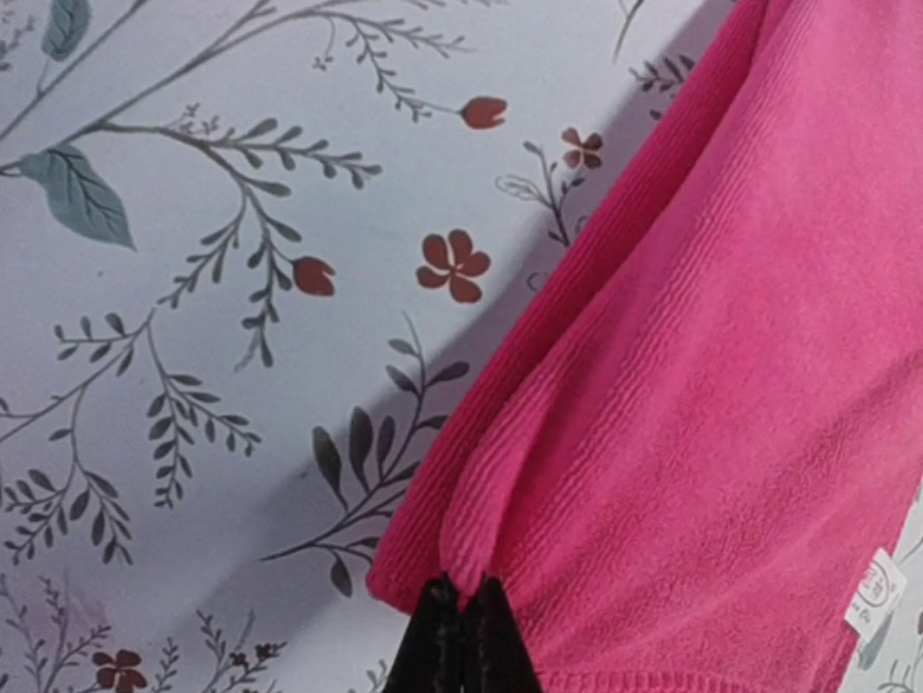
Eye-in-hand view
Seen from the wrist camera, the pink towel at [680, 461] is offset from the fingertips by 5 cm to the right.
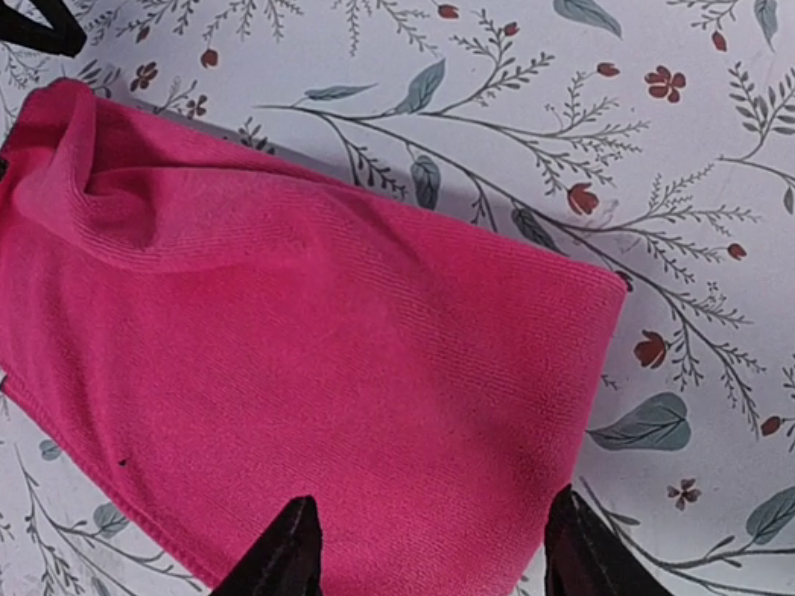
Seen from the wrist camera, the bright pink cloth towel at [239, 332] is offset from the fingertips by 6 cm to the left.
